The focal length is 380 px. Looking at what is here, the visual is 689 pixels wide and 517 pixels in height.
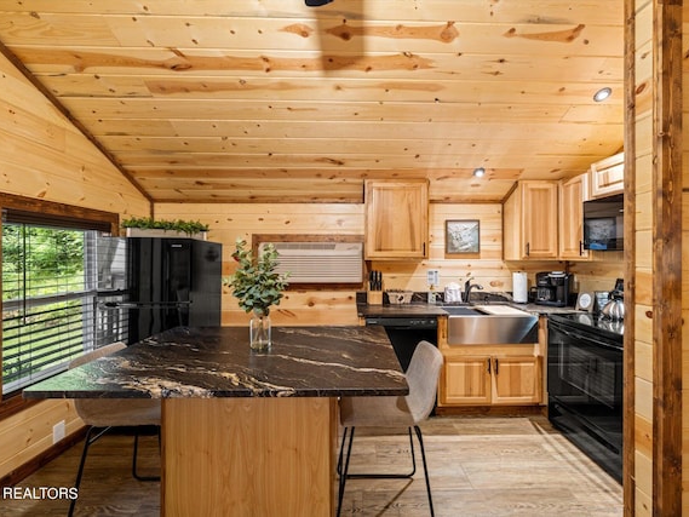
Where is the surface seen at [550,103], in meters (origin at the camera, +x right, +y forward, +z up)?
(1.41, 2.59, 1.06)

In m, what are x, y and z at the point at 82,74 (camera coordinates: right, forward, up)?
(-1.61, 2.42, 1.14)

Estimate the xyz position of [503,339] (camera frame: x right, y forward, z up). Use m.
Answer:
(1.31, 3.12, -0.67)

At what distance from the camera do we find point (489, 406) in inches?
126

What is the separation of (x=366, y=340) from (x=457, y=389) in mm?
1528

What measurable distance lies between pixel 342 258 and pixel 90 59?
7.89 ft

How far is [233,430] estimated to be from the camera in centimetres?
154

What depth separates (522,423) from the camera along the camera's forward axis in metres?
3.07

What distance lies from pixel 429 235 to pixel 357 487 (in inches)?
89.7

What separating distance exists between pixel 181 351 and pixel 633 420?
189 cm

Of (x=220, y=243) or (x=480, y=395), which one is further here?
(x=220, y=243)

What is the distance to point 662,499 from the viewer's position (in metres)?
1.25

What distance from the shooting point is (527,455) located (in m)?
2.58

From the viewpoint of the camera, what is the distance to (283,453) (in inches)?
60.7

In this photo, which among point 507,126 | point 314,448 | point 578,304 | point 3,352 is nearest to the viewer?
point 314,448

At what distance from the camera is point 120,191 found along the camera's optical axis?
3.35m

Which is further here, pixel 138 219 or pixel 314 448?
pixel 138 219

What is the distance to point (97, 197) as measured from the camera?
3061mm

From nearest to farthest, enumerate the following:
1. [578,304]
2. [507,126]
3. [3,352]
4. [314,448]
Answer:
[314,448]
[3,352]
[507,126]
[578,304]

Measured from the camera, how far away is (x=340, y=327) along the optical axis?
242 centimetres

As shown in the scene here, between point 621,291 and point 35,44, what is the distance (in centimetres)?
415

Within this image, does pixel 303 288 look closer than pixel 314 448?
No

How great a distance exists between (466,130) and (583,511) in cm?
249
